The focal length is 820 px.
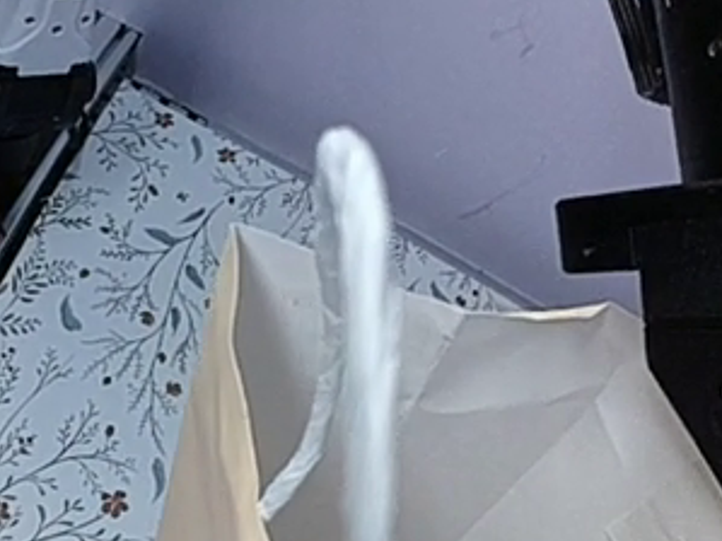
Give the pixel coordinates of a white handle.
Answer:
(363, 409)

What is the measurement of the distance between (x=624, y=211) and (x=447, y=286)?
645 millimetres

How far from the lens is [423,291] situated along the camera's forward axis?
75.3cm

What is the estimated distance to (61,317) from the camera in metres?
0.548

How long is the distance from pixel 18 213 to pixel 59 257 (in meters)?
0.046

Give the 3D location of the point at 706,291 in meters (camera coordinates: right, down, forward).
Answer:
(0.056, 0.003, 0.127)

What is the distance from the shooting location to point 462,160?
78.0 cm

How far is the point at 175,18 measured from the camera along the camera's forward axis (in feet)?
2.345

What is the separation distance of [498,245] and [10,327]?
50.9 cm

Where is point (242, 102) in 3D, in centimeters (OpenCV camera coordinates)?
(-11.3, -16.1, 77.3)

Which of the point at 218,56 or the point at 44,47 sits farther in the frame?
the point at 218,56

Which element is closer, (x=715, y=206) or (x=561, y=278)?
(x=715, y=206)

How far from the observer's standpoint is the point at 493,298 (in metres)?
0.811

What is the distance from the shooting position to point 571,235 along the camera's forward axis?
14.4cm

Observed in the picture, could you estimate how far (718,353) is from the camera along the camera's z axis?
147mm

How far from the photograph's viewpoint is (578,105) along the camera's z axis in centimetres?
71.1

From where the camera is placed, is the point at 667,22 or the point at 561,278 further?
the point at 561,278

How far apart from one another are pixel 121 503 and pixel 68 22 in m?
0.301
